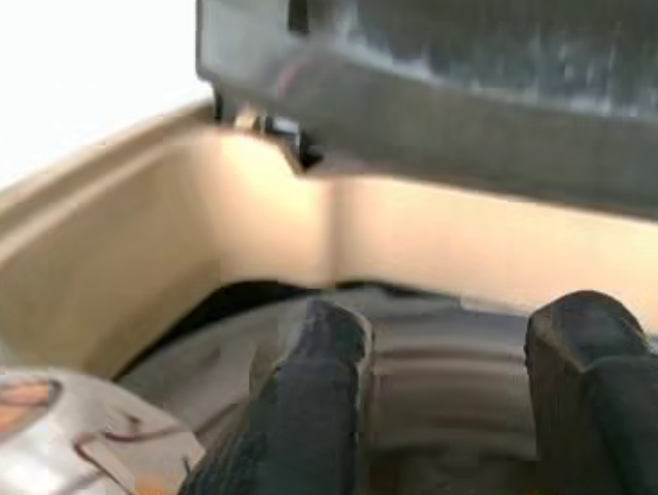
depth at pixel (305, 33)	39.2 centimetres.
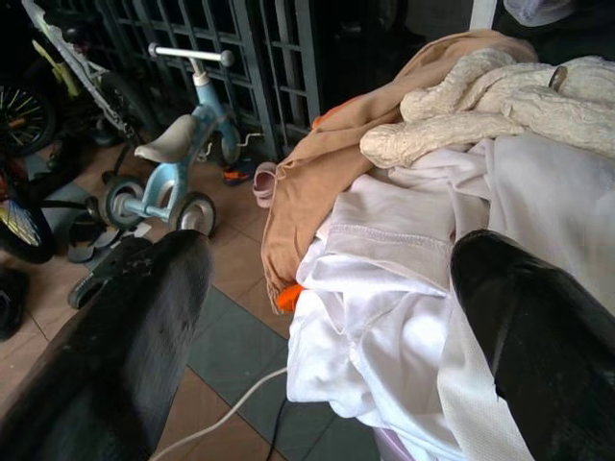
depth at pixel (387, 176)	26.6 centimetres.
